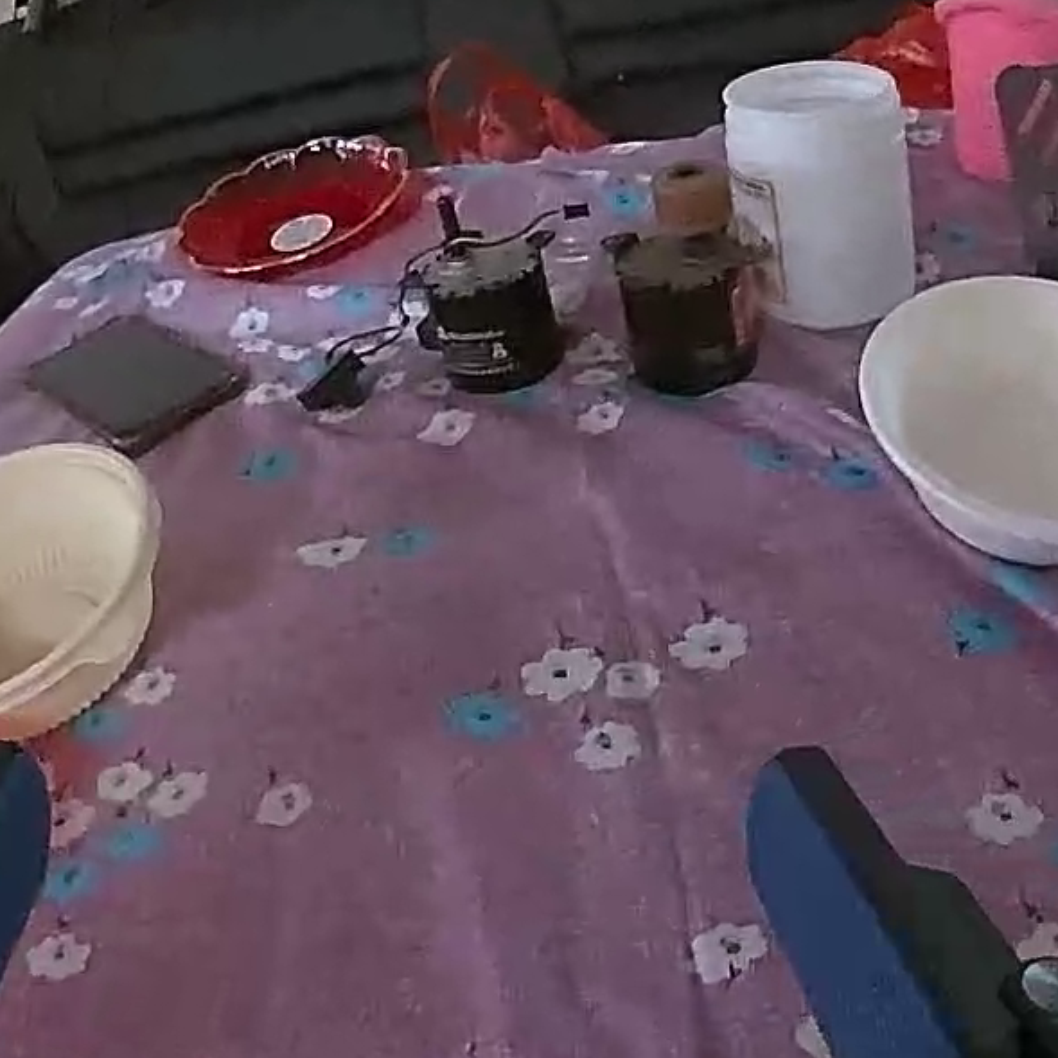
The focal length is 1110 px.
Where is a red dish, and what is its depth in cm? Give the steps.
Pixel: (306, 203)
Opposite edges: (180, 249), (412, 167)
Span in pixels = √((412 − 180)² + (249 − 167)²) = 246 px
True span ≈ 16.5 cm
Distance from the camera = focal length × true span / span in pixels = 1110 × 16.5 / 246 = 74.5 cm
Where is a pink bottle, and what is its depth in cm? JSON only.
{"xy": [1005, 0], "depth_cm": 48.3}
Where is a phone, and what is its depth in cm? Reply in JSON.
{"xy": [137, 381], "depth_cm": 61.0}
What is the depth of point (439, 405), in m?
0.515
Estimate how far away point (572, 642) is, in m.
0.367
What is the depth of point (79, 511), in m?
0.448
